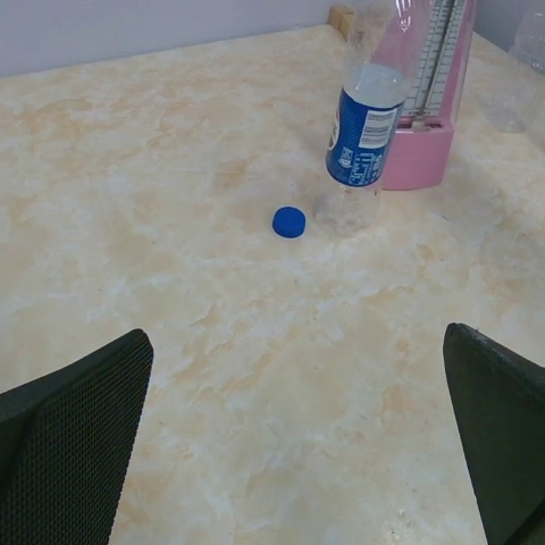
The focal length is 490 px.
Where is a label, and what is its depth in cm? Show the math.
Position in the image: (366, 124)
Edges: (332, 133), (388, 147)
Size in pixels = sqrt((388 - 332)^2 + (147 - 133)^2) = 58 px
Actual size: about 4.5 cm
Distance from the camera = focal length * actual size / size in pixels = 490 * 4.5 / 58 = 38.0 cm
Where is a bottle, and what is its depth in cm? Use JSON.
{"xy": [388, 27], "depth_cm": 32.2}
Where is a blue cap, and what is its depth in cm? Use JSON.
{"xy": [288, 224], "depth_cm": 45.0}
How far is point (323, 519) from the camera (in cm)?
30.5
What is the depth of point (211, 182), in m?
0.487
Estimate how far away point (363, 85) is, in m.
0.346
